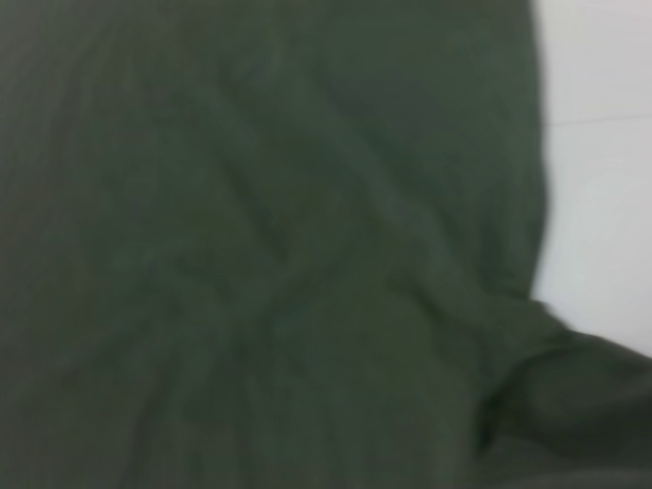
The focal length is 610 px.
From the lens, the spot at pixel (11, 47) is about 58 cm away.
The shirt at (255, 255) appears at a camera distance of 37 cm.
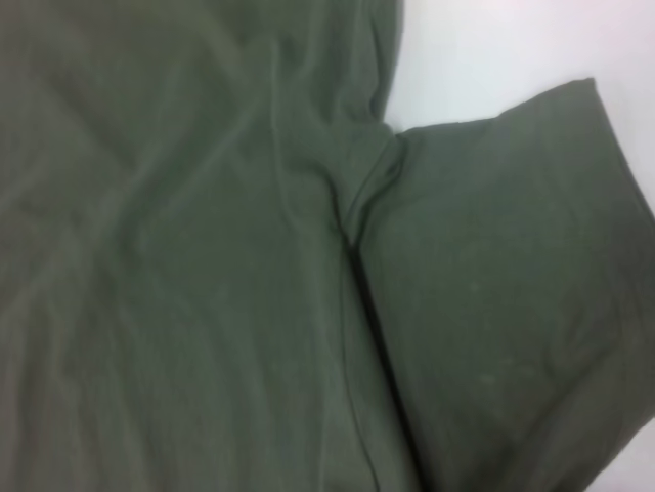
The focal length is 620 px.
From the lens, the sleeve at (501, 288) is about 22 cm away.
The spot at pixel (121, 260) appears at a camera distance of 29 cm.
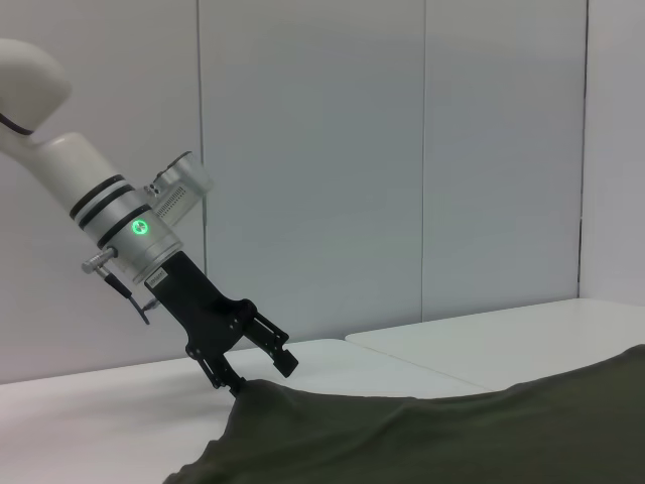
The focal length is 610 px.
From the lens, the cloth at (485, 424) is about 56 cm away.
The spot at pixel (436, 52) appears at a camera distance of 103 cm.
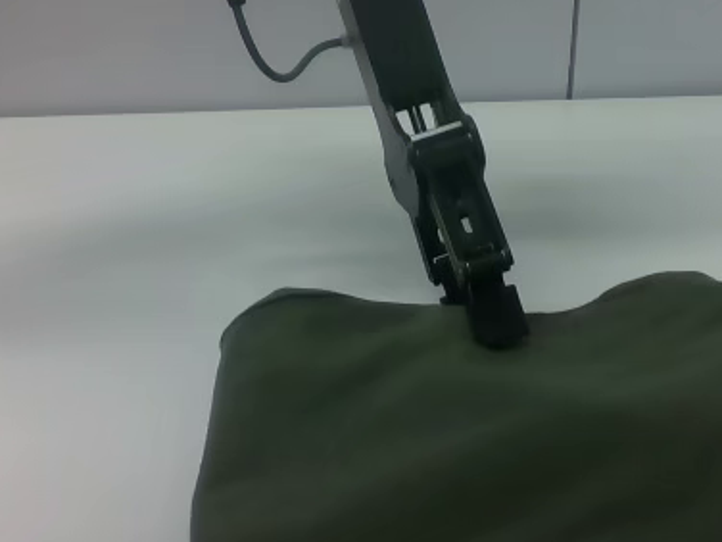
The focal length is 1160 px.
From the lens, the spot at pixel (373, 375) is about 43 cm away.
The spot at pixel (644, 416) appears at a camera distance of 39 cm.
